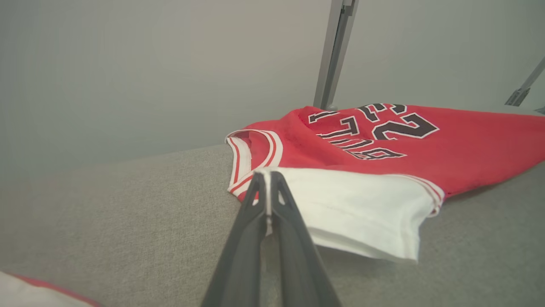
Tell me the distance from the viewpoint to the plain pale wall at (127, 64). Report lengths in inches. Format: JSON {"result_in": 14.3}
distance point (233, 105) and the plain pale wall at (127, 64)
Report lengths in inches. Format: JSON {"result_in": 8.3}
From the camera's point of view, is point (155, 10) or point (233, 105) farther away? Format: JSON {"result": "point (233, 105)"}
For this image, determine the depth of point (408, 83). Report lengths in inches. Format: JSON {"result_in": 23.9}
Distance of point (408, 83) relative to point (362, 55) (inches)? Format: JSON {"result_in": 8.1}
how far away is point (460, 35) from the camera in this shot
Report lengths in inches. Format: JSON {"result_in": 21.4}
